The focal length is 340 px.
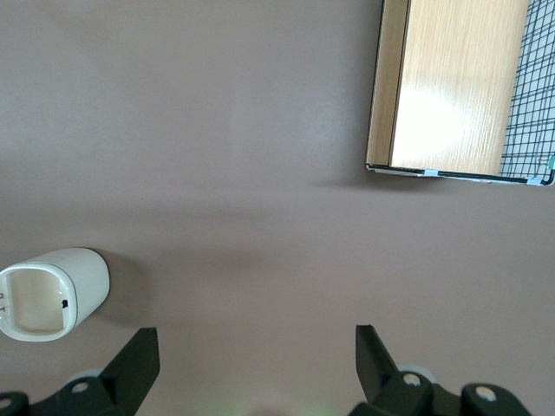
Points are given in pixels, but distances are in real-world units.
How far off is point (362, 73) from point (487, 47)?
0.675 feet

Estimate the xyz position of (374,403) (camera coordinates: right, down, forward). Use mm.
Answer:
(24, 50, 85)

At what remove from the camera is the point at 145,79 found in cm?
60.9

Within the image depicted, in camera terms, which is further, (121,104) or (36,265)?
(121,104)

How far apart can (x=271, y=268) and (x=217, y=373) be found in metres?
0.254

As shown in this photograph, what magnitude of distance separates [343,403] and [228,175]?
20.78 inches

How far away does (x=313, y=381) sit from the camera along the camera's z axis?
2.256 ft

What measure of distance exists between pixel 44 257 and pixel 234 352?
0.390m

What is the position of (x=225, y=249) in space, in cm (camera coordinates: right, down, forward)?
(-10.8, 7.9, 65.1)

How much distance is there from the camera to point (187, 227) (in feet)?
2.118

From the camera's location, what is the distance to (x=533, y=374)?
2.226 ft

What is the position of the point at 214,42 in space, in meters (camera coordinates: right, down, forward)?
(-0.120, -0.299, 0.599)

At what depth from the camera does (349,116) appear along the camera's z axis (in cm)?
61.4

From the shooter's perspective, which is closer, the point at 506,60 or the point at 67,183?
the point at 506,60

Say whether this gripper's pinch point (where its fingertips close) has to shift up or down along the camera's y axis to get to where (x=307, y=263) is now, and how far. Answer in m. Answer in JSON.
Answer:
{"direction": "down", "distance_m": 0.053}

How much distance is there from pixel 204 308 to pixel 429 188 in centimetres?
49.8

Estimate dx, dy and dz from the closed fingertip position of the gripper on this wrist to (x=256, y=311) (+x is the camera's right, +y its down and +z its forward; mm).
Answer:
(-41, 153, 513)

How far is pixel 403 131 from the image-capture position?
0.463 metres

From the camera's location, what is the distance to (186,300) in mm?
666

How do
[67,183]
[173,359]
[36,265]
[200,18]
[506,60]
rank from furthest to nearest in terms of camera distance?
[173,359], [67,183], [200,18], [36,265], [506,60]

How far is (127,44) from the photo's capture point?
1.972 ft

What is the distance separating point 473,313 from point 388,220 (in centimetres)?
26.0

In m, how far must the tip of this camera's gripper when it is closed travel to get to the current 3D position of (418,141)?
0.397

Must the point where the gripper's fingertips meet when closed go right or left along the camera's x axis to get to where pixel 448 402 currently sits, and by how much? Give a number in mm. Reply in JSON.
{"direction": "right", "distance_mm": 57}

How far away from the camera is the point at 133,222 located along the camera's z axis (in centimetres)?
64.6

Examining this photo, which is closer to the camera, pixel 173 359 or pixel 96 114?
pixel 96 114

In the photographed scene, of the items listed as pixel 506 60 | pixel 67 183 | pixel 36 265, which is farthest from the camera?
pixel 67 183
